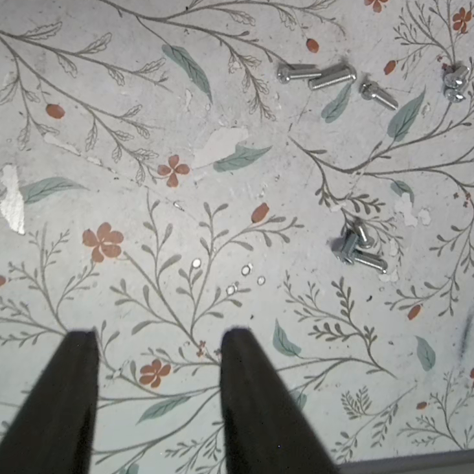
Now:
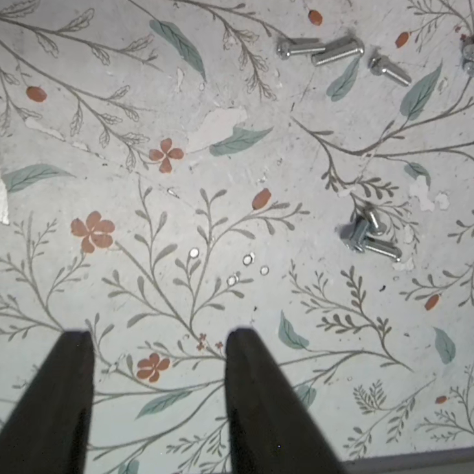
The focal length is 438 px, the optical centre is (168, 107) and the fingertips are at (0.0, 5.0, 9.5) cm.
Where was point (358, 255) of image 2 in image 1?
[347, 267]
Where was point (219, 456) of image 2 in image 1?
[215, 460]
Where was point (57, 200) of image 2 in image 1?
[71, 211]
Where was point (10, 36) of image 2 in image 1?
[33, 57]
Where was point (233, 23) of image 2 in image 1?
[238, 49]
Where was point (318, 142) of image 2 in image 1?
[312, 160]
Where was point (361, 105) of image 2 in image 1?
[352, 126]
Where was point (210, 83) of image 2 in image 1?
[216, 104]
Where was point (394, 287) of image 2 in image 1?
[379, 297]
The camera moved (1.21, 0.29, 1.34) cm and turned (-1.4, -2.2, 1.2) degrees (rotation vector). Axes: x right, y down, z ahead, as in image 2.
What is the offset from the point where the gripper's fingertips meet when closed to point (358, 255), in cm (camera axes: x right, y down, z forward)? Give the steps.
In image 1: (347, 267)
Lens distortion: small
With the camera's turn undone = (347, 267) rotated by (1.4, 2.2, -1.2) degrees = (369, 254)
Parallax in x = 369 - 358 = 11 px
Pixels from centre = 369 - 168 = 201 px
Depth = (focal length * move right - pixels from centre * move ahead) / parallax = (438 * 1.21 - 201 * 1.34) / 11 = (529.98 - 269.34) / 11 = 260.64 / 11 = 23.7 cm
Right of the camera ~ 10.4 cm
Down from the camera ~ 7.6 cm
From the fingertips = (right, down, depth) - fingertips = (10.4, 7.6, 23.7) - (0.0, 5.0, 9.5) = (10.4, 2.6, 14.2) cm
Would closing now pinch that exact spot? no
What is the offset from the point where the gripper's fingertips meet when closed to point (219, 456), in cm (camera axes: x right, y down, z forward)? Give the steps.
In image 1: (215, 460)
Lens distortion: small
With the camera's turn undone = (215, 460) rotated by (1.4, 2.2, -1.2) degrees = (238, 443)
Parallax in x = 238 - 219 = 19 px
Pixels from centre = 238 - 168 = 70 px
Depth = (focal length * move right - pixels from centre * move ahead) / parallax = (438 * 1.21 - 70 * 1.34) / 19 = (529.98 - 93.8) / 19 = 436.18 / 19 = 23.0 cm
Right of the camera ~ 2.8 cm
Down from the camera ~ 17.3 cm
From the fingertips = (right, down, depth) - fingertips = (2.8, 17.3, 23.0) - (0.0, 5.0, 9.5) = (2.8, 12.3, 13.5) cm
Would closing now pinch that exact spot? no
